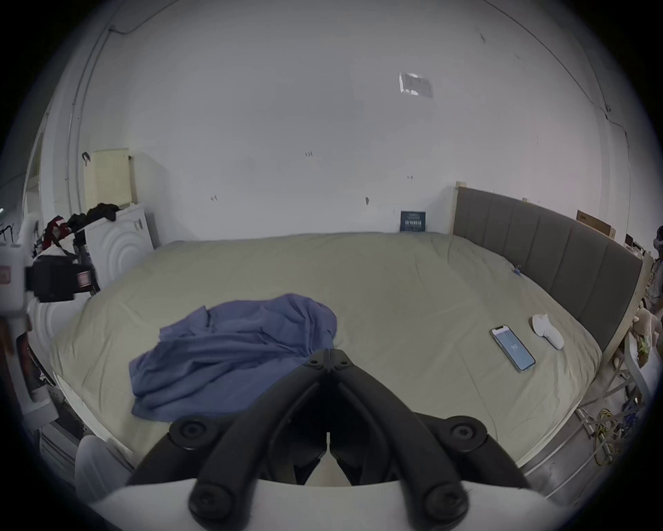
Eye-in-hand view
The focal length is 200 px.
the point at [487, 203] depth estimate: 29 in.
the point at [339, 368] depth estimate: 3 in.
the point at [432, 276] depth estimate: 24 in.
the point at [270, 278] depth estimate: 25 in.
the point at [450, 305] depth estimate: 19 in.
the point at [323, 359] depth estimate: 4 in.
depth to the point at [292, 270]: 27 in.
